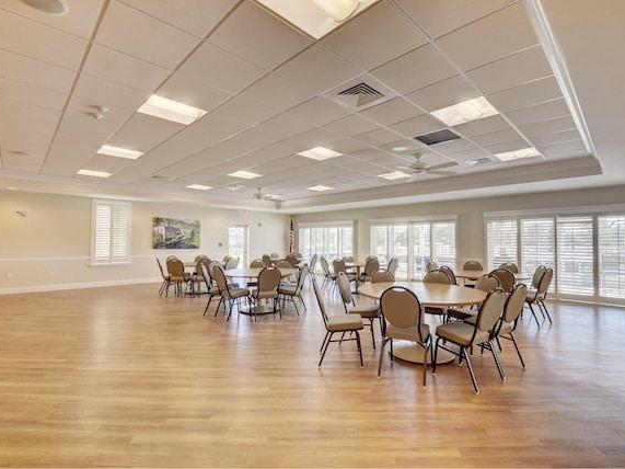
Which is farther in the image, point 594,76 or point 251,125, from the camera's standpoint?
point 251,125

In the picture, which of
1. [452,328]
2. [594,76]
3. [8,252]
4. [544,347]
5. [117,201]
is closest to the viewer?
[594,76]

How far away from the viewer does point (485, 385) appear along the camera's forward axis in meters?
3.03

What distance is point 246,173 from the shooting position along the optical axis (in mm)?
7475

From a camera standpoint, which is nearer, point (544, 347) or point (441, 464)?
point (441, 464)

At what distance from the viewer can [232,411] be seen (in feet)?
8.62

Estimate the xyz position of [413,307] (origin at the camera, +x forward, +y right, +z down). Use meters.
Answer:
(3.06, 0.98, 0.71)

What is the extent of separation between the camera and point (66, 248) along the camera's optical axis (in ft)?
30.1

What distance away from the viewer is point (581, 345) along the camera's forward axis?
162 inches

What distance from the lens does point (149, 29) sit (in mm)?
2425

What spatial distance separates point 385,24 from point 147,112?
3135 millimetres

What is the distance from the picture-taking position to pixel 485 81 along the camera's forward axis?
3.04 metres

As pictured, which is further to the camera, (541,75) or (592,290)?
(592,290)

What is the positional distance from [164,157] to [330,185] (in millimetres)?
4382

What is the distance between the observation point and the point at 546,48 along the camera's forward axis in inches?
98.0

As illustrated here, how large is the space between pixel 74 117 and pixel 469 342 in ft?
17.5

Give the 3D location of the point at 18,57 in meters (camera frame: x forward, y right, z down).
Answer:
(2.86, -2.54, -1.53)

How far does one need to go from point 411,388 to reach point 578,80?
120 inches

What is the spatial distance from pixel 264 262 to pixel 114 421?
20.7 feet

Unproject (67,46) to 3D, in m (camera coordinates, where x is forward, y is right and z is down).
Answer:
(2.67, -1.99, -1.53)

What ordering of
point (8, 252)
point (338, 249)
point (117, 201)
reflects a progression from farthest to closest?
point (338, 249)
point (117, 201)
point (8, 252)

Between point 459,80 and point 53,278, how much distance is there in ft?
35.2

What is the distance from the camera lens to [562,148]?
5.11 meters
